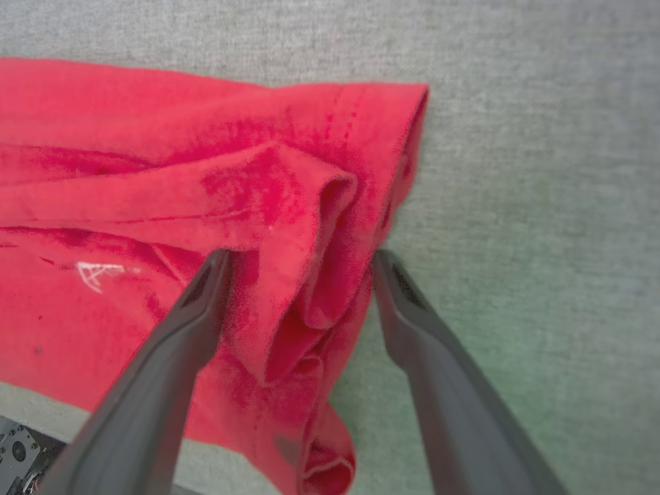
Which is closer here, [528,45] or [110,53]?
[528,45]

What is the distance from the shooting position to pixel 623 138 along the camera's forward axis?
0.291ft

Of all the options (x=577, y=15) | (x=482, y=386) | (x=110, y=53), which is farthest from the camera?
(x=110, y=53)

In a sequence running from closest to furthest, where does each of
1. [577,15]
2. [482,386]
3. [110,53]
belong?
1. [482,386]
2. [577,15]
3. [110,53]

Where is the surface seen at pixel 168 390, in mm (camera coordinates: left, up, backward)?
(31, -27, -64)

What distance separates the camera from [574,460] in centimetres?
9.7

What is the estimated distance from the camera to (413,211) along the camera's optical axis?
0.325 feet

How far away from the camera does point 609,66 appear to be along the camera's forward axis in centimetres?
8.8

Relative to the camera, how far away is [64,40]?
0.118 m

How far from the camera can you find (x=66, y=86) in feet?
0.362

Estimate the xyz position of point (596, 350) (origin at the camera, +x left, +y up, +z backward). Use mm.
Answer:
(-67, -26, -94)

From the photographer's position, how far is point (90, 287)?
120 mm

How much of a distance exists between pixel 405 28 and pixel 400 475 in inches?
5.06

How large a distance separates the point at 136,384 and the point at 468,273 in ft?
0.272

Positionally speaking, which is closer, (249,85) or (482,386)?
(482,386)

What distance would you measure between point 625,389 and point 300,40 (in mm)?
128

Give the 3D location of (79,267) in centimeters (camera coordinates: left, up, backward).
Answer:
(9.0, -0.7, -11.8)

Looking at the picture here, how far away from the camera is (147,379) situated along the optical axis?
0.064 m

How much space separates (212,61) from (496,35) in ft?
0.266

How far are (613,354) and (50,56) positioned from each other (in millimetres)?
205

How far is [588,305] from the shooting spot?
0.093 metres

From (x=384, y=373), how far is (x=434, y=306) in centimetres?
2.5
